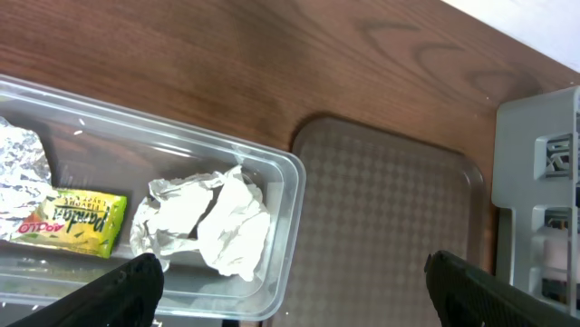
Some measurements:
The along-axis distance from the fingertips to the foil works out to 15.0 cm.
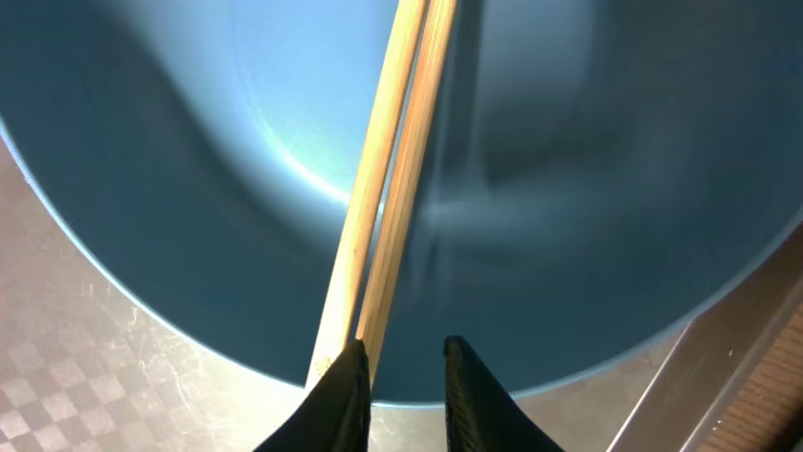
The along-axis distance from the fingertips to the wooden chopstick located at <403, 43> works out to 3.5 cm.
